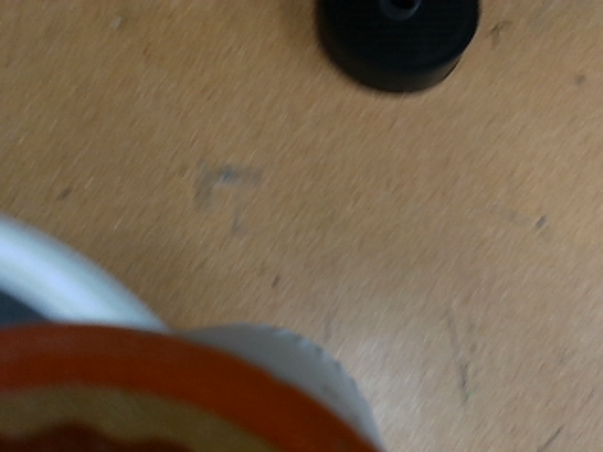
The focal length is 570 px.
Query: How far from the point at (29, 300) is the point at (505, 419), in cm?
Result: 30.3
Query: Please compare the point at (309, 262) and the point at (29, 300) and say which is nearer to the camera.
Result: point at (29, 300)
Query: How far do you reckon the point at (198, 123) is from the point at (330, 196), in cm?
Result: 10.6
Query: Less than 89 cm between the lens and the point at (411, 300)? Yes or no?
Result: Yes
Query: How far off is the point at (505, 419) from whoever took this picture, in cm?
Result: 37.6
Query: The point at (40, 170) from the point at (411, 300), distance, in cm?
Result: 26.1
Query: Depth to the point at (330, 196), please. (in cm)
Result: 40.2
